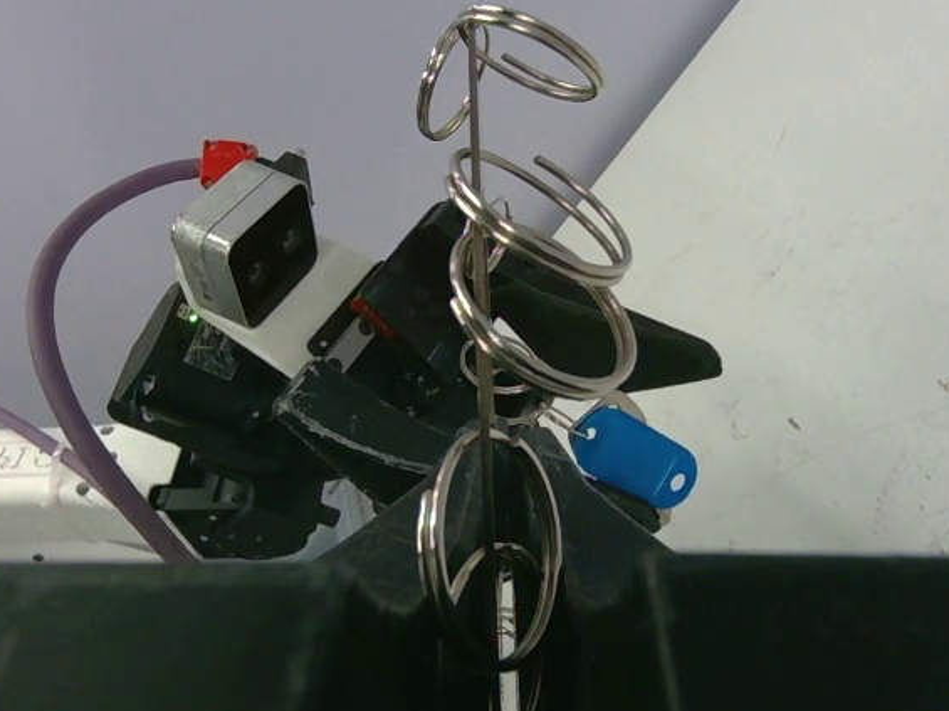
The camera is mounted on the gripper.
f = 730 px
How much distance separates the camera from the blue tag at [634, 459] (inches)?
9
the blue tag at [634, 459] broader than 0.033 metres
no
